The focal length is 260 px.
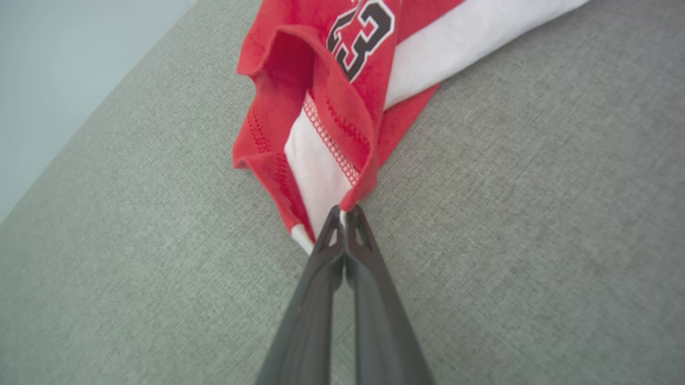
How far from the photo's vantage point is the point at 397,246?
10.2cm

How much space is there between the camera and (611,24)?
109 mm

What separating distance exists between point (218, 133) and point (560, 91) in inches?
6.51

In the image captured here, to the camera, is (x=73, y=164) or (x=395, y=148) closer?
(x=395, y=148)

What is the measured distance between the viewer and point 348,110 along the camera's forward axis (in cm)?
9.9

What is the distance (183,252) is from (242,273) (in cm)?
3.7

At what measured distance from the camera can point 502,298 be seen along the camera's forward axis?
0.297ft

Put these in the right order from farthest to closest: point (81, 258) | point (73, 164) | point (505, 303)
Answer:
point (73, 164) → point (81, 258) → point (505, 303)

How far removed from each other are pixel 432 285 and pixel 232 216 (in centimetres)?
9.3

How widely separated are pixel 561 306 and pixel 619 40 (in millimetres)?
116

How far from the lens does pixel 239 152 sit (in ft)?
0.40

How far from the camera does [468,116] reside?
11.1 centimetres

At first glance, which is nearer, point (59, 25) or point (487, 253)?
point (487, 253)

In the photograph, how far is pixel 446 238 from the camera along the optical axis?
9.9 centimetres

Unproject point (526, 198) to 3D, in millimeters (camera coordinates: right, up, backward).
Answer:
(70, -6, -97)

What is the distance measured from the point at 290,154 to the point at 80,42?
1.240 feet

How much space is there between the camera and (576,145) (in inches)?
3.88

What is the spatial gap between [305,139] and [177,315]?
0.329ft

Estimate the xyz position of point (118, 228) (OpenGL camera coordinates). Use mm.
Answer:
(-129, -26, -147)

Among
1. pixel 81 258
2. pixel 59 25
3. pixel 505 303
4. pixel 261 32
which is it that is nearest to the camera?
pixel 505 303

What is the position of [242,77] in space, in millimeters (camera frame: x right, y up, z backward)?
(-59, 63, -157)

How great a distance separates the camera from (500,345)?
8.7 centimetres

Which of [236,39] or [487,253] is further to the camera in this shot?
[236,39]
